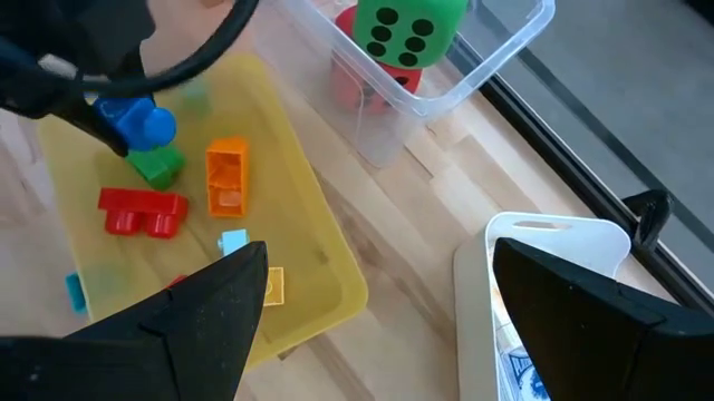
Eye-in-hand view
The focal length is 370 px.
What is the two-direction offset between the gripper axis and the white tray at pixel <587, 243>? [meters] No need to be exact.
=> It's 0.21 m to the right and 0.10 m down.
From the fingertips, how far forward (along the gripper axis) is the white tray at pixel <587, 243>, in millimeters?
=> About 211 mm along the axis.
